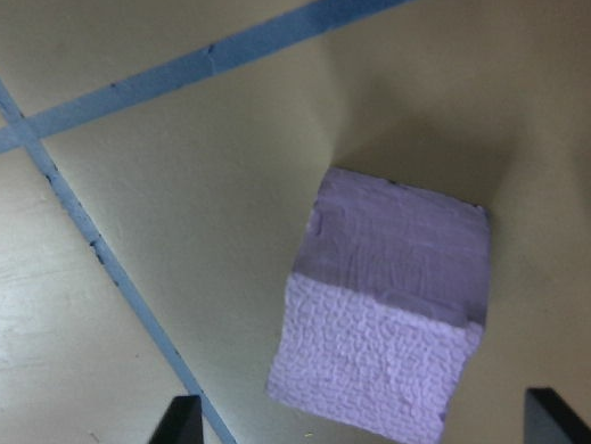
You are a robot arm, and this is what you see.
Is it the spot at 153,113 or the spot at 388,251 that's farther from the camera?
the spot at 153,113
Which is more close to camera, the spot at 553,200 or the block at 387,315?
the block at 387,315
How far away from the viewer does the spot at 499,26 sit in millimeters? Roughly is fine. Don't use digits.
one hundred forty-seven millimetres
